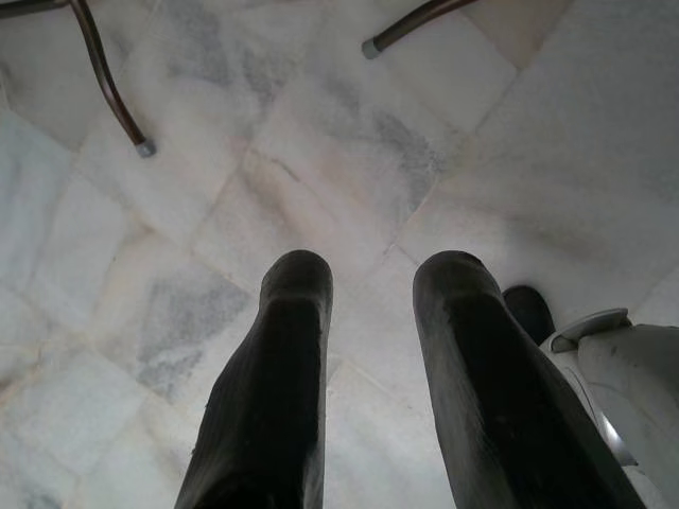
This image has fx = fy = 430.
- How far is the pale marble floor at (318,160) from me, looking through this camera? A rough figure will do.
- About 65 cm.
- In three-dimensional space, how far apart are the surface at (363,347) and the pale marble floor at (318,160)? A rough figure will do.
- About 28 cm.
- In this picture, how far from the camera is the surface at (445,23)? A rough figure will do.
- About 61 cm.
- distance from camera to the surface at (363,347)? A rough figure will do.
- About 65 cm.
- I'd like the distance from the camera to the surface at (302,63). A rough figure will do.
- About 65 cm.
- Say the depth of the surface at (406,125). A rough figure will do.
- About 62 cm.
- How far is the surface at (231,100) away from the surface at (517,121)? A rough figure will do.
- About 42 cm.
